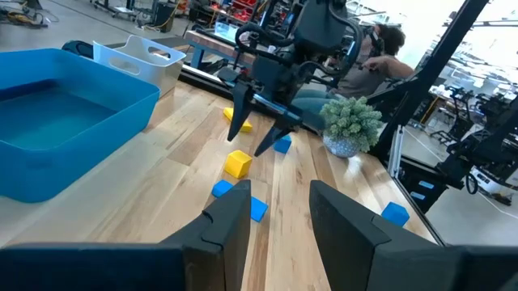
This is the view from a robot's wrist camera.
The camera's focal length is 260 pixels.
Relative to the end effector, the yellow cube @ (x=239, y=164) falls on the left.
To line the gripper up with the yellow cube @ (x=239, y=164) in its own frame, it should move 4.4 centimetres left and 10.7 centimetres down.
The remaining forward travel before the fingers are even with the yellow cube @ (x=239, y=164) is 27.7 centimetres.
